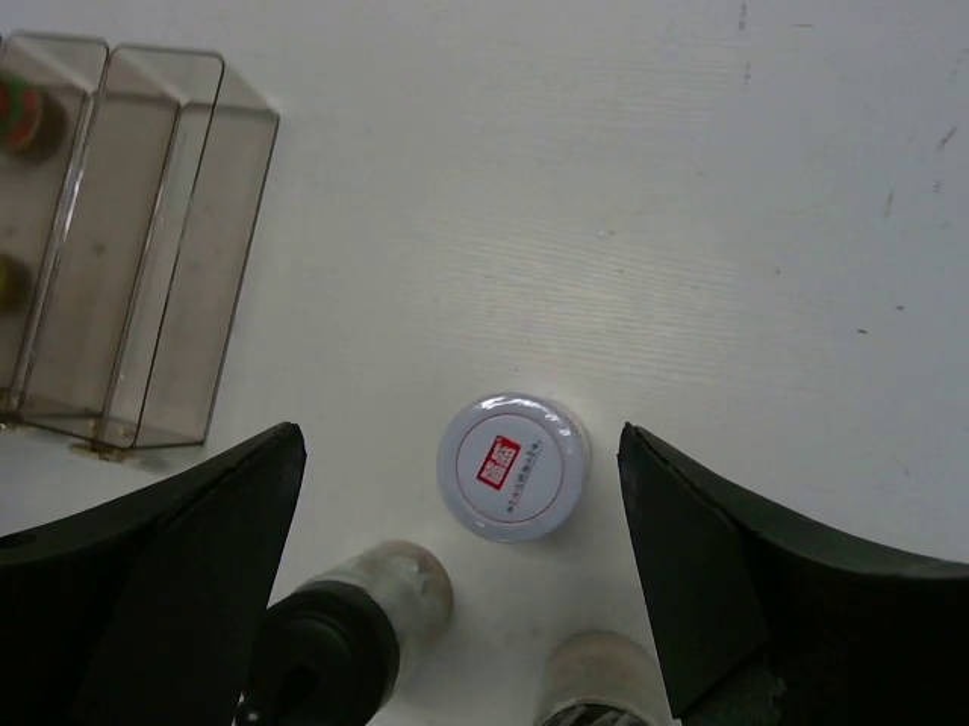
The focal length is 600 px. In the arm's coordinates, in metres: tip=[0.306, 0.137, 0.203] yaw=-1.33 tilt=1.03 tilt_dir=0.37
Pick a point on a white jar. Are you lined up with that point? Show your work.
White jar: pixel (512, 466)
Spot straight below the gripper: (520, 442)
Gap right in the image ≈ -0.004 m
Gap up in the image ≈ -0.010 m
Image right, in the arm's axes = (cos(yaw), sin(yaw)) = (cos(-1.33), sin(-1.33)) = (0.238, -0.971)
Image up, in the arm's axes = (-sin(yaw), cos(yaw)) = (0.971, 0.238)
Move = gap right × image right + gap up × image up = -0.004 × (0.238, -0.971) + (-0.010) × (0.971, 0.238) = (-0.011, 0.002) m
Target = tip + move = (0.306, 0.137) + (-0.011, 0.002) = (0.295, 0.139) m
Length of the move = √((-0.011)² + 0.002²) = 0.011 m
Lined up (within 0.02 m)? 0.011 < 0.02, so yes
